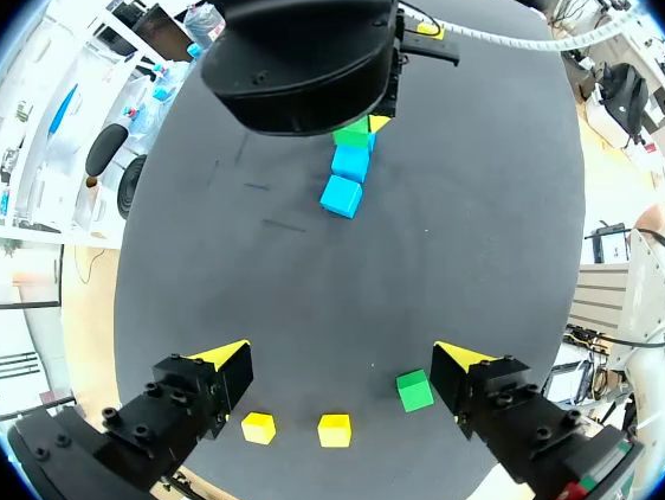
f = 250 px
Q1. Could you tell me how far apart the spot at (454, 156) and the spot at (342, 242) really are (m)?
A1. 0.160

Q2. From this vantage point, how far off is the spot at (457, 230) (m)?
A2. 0.236

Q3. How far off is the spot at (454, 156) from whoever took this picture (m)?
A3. 0.241

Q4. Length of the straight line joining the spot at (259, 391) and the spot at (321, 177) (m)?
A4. 0.266

